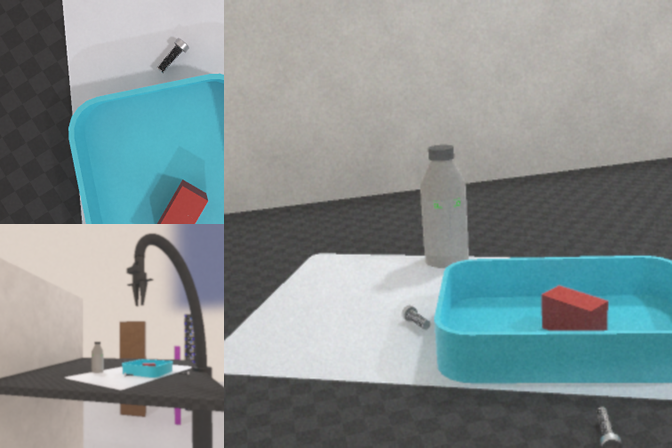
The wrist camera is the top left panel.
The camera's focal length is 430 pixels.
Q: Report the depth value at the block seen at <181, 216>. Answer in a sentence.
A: The distance from the camera to the block seen at <181, 216> is 39.3 cm.
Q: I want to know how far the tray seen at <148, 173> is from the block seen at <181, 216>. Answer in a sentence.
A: The 3D distance between the tray seen at <148, 173> and the block seen at <181, 216> comes to 5.9 cm.
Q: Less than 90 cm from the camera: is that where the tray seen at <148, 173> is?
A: yes
